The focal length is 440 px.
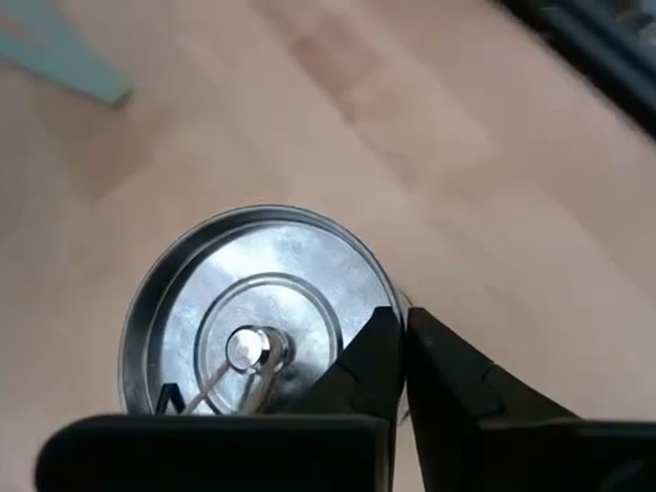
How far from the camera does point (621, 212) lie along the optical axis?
0.193 m

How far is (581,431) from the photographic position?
33mm

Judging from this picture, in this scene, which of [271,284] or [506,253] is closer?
[271,284]

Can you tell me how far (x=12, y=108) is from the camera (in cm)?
27.0

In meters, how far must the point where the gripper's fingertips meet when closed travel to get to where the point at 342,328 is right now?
0.016

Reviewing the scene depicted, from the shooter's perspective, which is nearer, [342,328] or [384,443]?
[384,443]

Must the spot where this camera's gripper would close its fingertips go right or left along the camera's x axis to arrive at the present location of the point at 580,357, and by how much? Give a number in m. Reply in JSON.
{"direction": "right", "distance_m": 0.087}

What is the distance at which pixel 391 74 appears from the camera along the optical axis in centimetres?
20.8

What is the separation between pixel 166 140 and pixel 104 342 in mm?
106

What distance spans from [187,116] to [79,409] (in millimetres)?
153

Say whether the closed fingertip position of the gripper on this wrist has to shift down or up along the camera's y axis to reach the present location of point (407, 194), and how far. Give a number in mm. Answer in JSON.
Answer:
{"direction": "up", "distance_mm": 43}

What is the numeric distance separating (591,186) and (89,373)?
0.835ft

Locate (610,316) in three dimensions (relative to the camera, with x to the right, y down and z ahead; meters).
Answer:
(0.117, 0.029, 0.175)

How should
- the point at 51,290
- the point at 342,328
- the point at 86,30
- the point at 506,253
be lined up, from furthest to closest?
the point at 86,30 → the point at 51,290 → the point at 506,253 → the point at 342,328

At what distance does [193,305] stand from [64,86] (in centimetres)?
20.7

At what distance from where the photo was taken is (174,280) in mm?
131

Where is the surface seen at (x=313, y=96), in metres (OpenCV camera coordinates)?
(-0.007, -0.073, 0.217)

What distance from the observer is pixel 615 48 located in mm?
220

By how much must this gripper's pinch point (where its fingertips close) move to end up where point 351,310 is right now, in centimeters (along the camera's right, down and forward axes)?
(-1.1, -0.3, 0.9)

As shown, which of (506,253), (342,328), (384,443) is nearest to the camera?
(384,443)

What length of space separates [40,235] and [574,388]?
271 mm

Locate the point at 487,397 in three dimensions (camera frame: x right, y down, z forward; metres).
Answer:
(0.023, 0.022, 0.062)

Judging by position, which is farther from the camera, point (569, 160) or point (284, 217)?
point (569, 160)

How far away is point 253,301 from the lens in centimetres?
12.4

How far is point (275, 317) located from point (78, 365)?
0.150 m

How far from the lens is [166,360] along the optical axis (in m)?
0.127

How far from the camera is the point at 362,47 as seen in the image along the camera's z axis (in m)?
0.216
